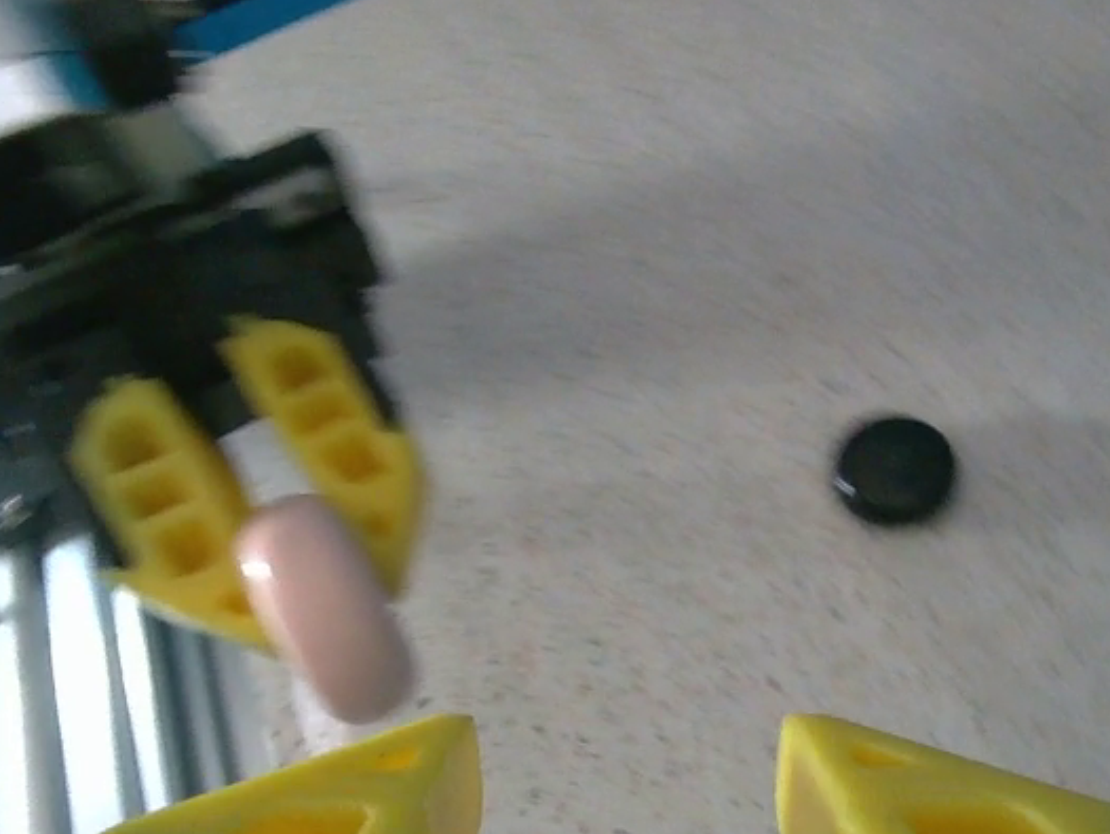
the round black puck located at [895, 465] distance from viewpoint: 32.7 cm
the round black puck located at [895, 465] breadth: 4.6 cm
